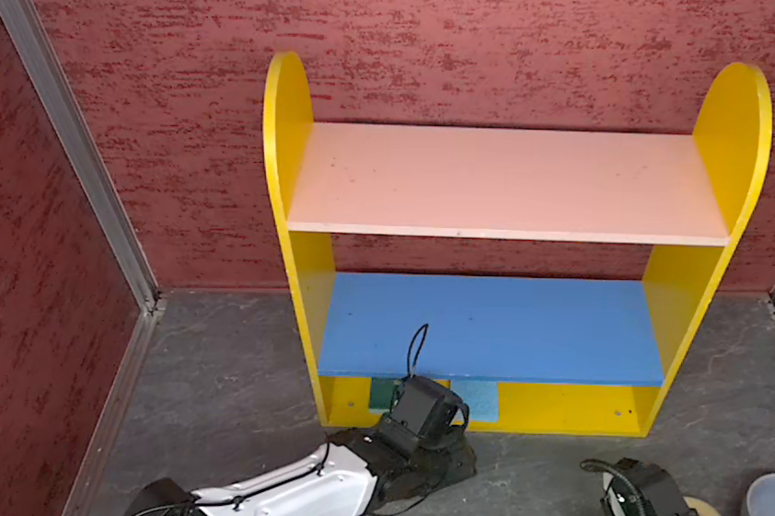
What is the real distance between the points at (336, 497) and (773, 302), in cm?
102.1
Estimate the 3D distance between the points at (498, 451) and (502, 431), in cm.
3.2
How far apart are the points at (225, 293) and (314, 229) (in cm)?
55.3
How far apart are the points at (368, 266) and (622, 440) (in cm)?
54.3
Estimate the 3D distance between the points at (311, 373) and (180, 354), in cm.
33.3
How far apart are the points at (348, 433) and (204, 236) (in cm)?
66.4
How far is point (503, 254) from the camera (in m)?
1.207
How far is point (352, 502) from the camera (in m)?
0.621
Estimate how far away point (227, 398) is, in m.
1.088
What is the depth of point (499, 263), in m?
1.219
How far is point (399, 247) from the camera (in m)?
1.192
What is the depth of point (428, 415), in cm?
70.6
